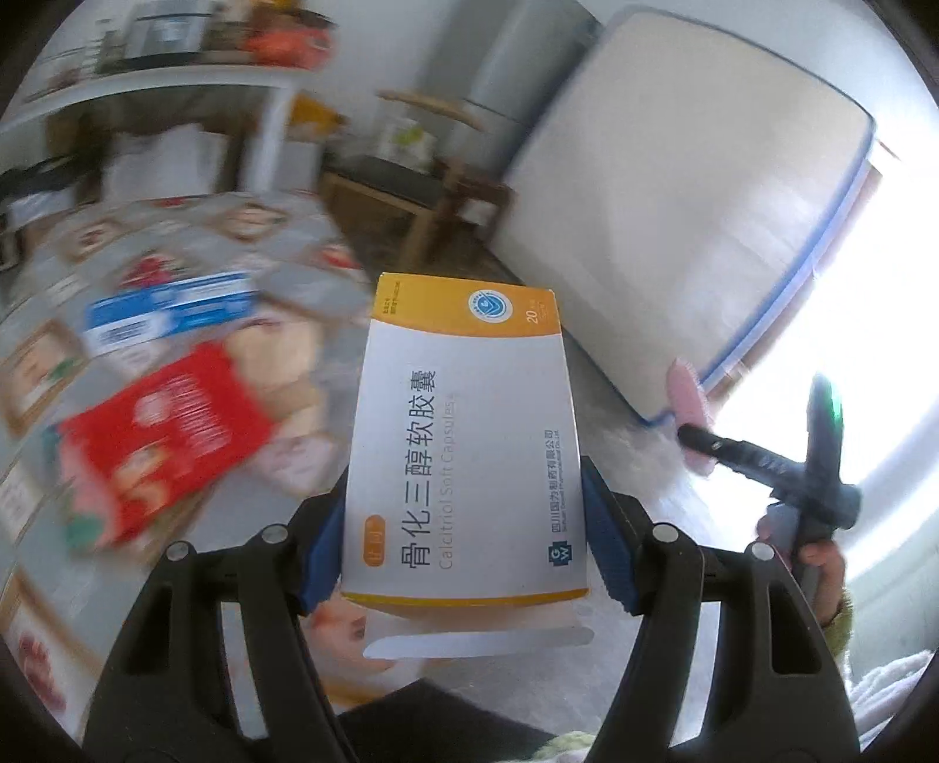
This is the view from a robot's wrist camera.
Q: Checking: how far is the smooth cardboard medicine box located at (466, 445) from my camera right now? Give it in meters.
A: 0.102 m, roughly.
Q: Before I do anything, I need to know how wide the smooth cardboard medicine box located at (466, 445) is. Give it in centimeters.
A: Around 6.8 cm, I'd say.
